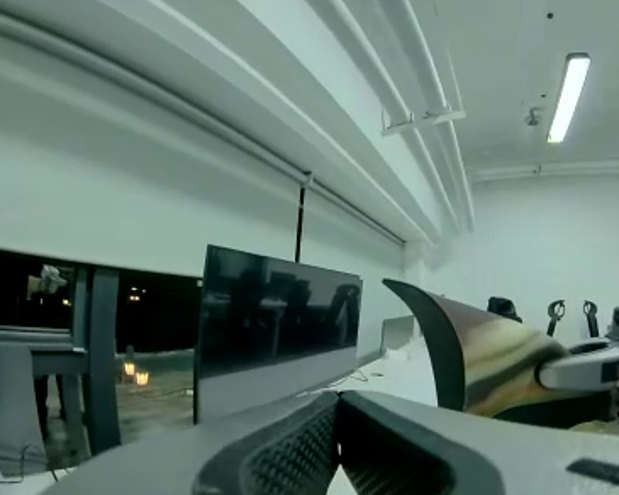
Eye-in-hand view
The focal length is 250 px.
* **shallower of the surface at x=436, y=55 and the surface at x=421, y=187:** the surface at x=436, y=55
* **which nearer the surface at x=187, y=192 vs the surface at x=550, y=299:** the surface at x=187, y=192
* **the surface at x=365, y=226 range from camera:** 6.6 feet
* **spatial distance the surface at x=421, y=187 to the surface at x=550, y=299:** 7.4 feet
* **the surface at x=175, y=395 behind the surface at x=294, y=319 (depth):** 0.5 feet
